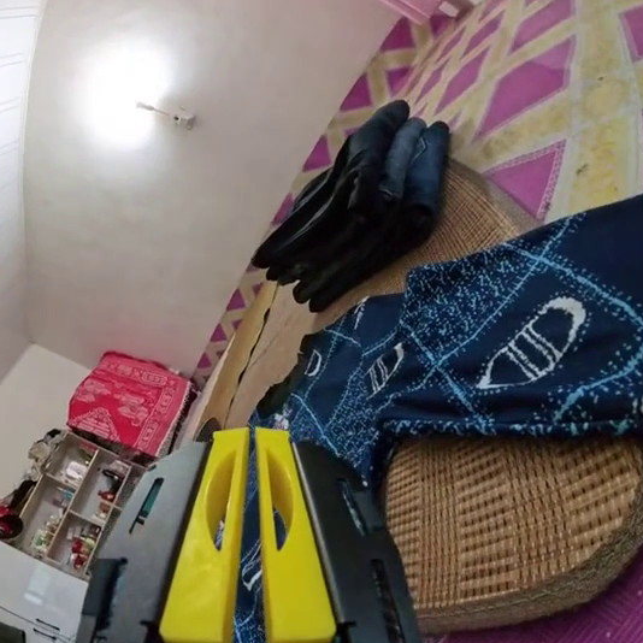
- From where this photo was taken, how far away is the surface at 311,293?
- The surface at 311,293 sits about 0.63 meters away.
- Figure out the depth difference between the surface at 170,223 and the closer surface at 300,133
- My estimate is 0.36 meters.
- The surface at 313,388 or the surface at 74,573: which one is nearer the camera?
- The closer one is the surface at 313,388.
- In this picture, how far from the camera is the surface at 372,454?
- About 0.29 meters from the camera.
